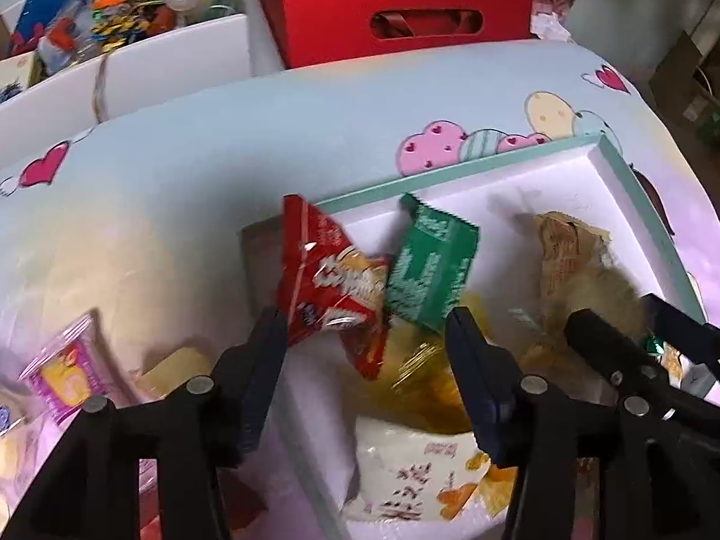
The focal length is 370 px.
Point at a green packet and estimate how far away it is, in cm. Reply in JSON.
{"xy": [429, 273], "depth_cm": 18.9}
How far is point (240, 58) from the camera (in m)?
0.299
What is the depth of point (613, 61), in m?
1.026
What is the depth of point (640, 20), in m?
0.845
